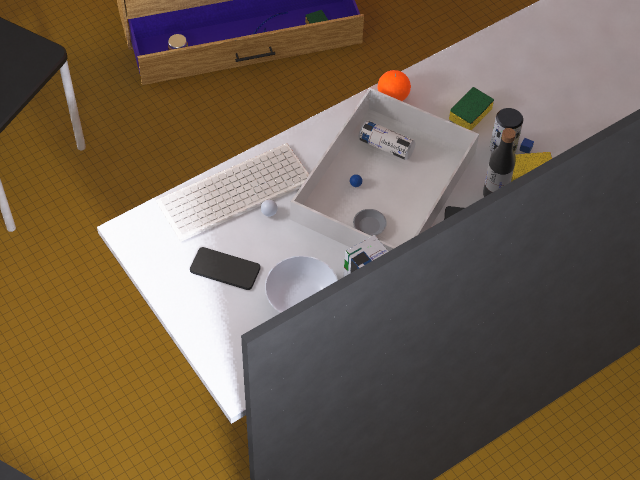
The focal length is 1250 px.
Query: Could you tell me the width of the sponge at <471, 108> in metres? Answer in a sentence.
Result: The real width of the sponge at <471, 108> is roughly 0.08 meters.
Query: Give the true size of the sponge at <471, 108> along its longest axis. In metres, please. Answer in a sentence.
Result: The physical length of the sponge at <471, 108> comes to roughly 0.11 meters.
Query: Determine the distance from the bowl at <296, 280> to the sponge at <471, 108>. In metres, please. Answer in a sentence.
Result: The vector from the bowl at <296, 280> to the sponge at <471, 108> has a length of 0.66 meters.
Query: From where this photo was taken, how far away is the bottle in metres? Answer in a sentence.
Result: The range from the camera to the bottle is 2.89 meters.
